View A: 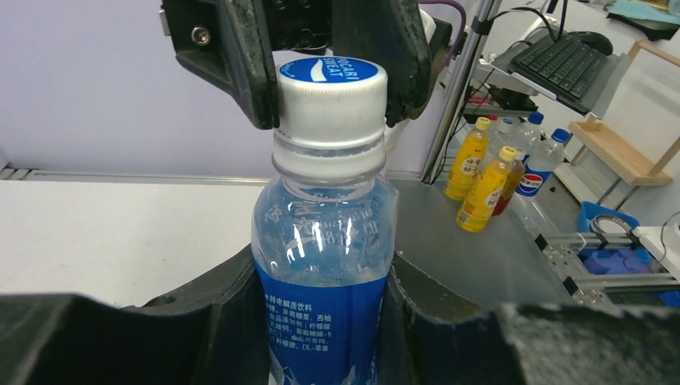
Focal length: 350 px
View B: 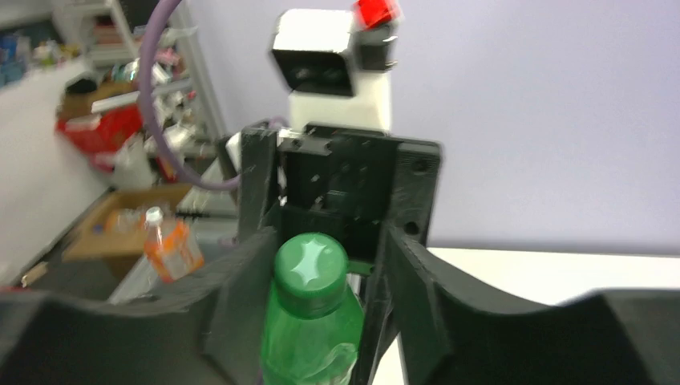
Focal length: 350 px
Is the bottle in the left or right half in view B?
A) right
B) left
B) left
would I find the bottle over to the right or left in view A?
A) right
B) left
A) right
